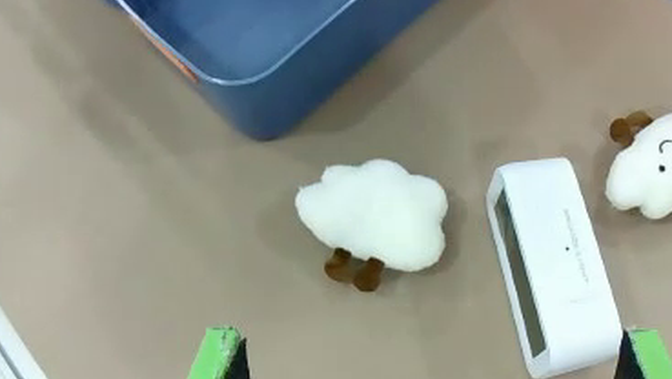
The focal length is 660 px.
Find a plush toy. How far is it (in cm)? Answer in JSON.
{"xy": [376, 214], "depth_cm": 43.2}
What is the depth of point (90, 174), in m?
0.49
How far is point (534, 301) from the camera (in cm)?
38.5
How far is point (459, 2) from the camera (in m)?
0.56
